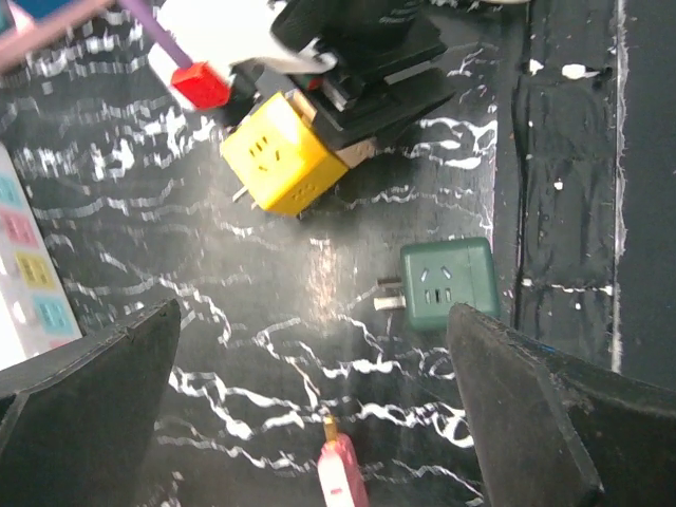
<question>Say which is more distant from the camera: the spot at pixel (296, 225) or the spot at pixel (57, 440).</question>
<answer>the spot at pixel (296, 225)</answer>
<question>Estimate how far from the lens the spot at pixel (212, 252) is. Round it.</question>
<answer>about 0.38 meters</answer>
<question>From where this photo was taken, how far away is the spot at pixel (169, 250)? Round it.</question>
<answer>about 0.38 meters</answer>
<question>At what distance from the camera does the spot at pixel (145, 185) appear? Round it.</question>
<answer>about 0.40 meters</answer>
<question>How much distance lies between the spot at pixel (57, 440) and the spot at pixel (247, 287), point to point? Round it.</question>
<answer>about 0.29 meters</answer>
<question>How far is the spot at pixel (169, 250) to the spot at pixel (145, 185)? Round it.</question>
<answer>about 0.06 meters</answer>
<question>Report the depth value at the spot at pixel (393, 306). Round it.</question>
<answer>about 0.35 meters</answer>
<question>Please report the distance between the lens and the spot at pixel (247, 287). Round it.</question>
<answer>about 0.37 meters</answer>
